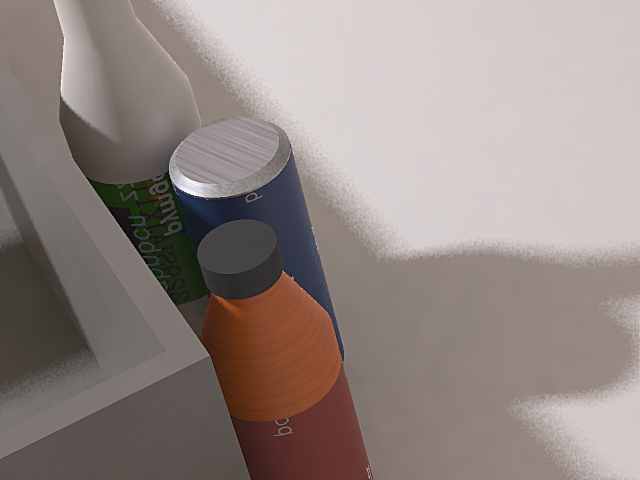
What's the camera's distance to the bottle at x=277, y=362?
(A) 666 millimeters (B) 1251 millimeters
=> (A)
is the surface at x=323, y=472 closer than 400 millimeters to the camera
(A) Yes (B) No
=> (B)
Can you tell how far the surface at x=524, y=362 is from the camera?
(A) 814 millimeters (B) 3596 millimeters (C) 1710 millimeters (D) 7559 millimeters
=> (A)
depth from camera for the surface at x=266, y=446
(A) 690 millimeters (B) 1215 millimeters
=> (A)
Along the viewing direction, how far away is the surface at x=119, y=436?
(A) 302 millimeters (B) 609 millimeters (C) 429 millimeters (D) 865 millimeters
=> (B)
